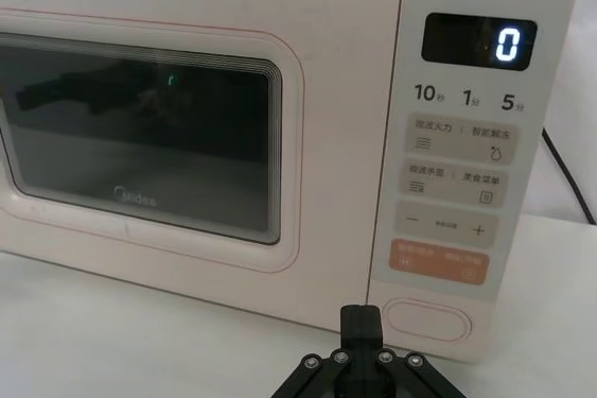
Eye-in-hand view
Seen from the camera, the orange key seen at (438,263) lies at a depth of 26 cm.
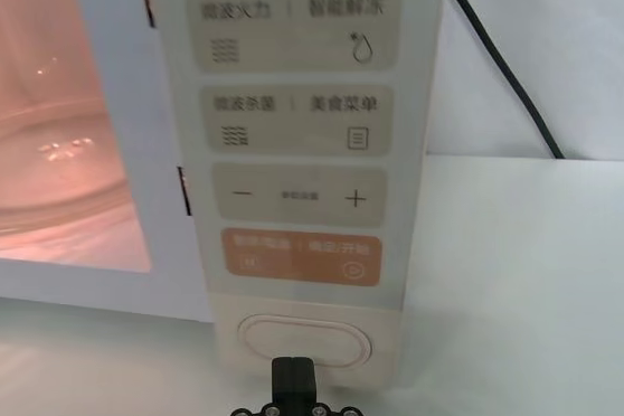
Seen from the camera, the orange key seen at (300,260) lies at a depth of 16 cm.
